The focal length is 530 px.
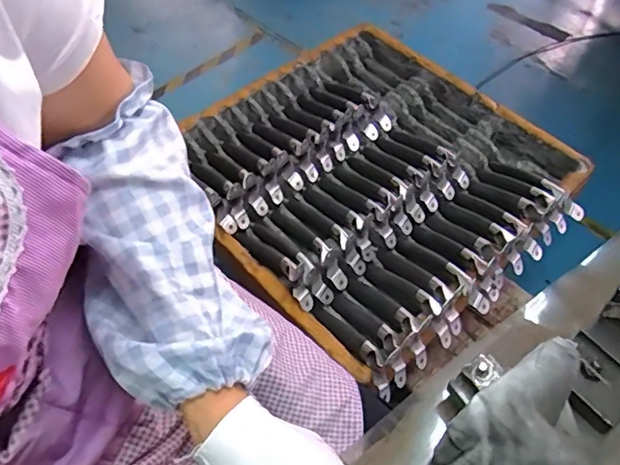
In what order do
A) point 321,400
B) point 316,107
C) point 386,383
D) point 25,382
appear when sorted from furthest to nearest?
1. point 316,107
2. point 386,383
3. point 321,400
4. point 25,382

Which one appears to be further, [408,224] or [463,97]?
[463,97]

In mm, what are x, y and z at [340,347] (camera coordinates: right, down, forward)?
(40, 148, 683)

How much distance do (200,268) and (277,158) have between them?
0.48 meters

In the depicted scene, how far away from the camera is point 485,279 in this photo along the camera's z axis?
725mm

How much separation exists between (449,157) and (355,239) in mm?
238

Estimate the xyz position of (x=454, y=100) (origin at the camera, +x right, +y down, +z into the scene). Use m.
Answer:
(0.273, -0.250, 0.991)

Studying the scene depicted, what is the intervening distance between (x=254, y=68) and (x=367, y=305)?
1.37m

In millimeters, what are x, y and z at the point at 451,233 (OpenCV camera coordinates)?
(215, 2, 794)

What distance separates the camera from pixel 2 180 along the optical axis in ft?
0.82

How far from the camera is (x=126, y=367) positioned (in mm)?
333

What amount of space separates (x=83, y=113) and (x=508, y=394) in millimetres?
341

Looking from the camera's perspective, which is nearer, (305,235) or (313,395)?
(313,395)

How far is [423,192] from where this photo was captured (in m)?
0.82

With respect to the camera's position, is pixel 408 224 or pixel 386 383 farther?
pixel 408 224

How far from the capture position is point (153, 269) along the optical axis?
0.35m

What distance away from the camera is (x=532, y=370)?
0.35 metres

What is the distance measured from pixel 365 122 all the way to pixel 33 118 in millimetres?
707

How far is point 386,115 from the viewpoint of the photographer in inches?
37.26

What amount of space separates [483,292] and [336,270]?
0.675ft

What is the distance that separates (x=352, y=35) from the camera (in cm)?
107.3

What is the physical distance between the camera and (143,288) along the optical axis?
0.36 m

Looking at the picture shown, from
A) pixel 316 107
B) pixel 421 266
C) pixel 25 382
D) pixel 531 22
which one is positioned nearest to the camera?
pixel 25 382
